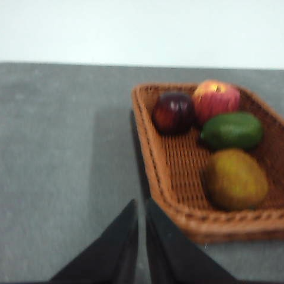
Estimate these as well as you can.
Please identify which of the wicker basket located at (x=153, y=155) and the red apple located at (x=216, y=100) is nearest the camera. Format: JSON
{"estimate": "wicker basket"}
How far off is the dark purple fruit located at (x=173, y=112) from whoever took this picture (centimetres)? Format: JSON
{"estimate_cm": 37.3}
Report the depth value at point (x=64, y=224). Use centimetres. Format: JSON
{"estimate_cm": 26.7}
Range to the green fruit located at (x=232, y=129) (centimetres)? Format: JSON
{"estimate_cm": 34.2}
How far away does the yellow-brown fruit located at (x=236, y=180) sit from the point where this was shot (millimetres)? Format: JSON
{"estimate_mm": 260}
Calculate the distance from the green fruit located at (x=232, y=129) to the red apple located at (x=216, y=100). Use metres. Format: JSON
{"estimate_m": 0.058}
